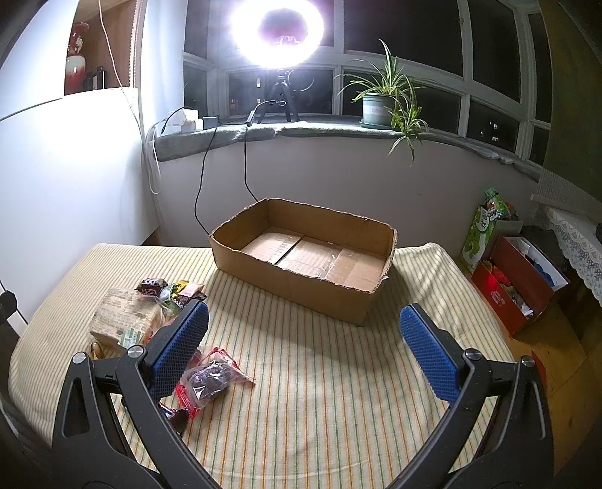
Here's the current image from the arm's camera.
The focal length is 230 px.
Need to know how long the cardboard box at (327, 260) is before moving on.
26.7 cm
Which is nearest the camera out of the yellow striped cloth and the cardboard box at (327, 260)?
the yellow striped cloth
